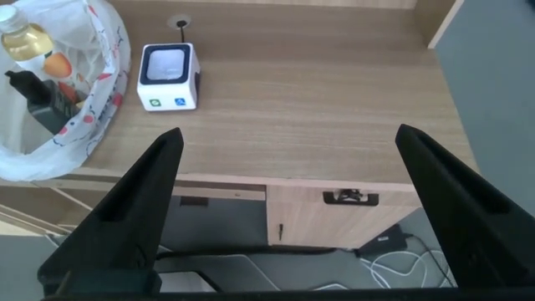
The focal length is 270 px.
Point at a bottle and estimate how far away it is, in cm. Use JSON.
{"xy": [53, 109], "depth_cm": 40.6}
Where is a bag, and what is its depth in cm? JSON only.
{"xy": [109, 45], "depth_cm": 49.0}
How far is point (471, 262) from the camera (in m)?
0.077
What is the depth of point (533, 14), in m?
1.788
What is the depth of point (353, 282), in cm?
103.9
